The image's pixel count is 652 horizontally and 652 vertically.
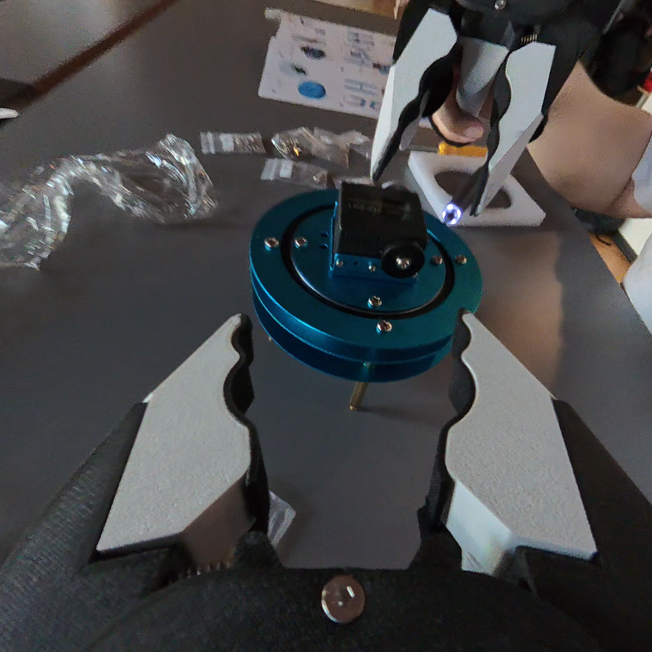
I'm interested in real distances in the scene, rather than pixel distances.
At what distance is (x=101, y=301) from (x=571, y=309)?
0.36 meters

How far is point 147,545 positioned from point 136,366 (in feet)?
0.57

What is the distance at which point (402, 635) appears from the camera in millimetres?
44

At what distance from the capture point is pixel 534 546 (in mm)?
55

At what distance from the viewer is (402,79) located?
217 millimetres

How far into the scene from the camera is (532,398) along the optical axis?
8.4 centimetres

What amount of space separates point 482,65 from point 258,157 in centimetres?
22.7

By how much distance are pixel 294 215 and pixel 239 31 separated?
629mm

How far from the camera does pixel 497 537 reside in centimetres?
5.8

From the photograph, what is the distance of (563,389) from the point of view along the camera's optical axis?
24.0 cm

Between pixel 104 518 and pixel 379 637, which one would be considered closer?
pixel 379 637

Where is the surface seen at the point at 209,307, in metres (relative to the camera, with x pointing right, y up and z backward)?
(-0.076, 0.011, -0.254)

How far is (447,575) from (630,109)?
50.2cm

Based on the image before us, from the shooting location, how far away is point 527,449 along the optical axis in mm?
72

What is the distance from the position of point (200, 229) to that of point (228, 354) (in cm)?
22.4

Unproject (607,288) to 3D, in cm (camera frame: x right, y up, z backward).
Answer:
(26.8, 3.4, -32.4)

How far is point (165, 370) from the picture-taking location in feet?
0.72

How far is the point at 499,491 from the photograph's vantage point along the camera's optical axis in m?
0.06

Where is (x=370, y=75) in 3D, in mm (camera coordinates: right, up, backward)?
(73, 385, -583)
